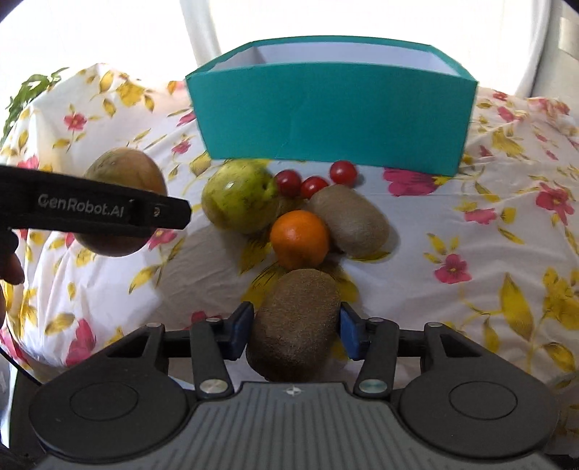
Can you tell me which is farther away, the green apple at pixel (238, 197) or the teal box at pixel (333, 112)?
teal box

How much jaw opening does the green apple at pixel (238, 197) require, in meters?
0.058

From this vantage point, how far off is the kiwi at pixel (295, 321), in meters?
0.109

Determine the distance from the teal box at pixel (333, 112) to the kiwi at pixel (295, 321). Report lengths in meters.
0.197

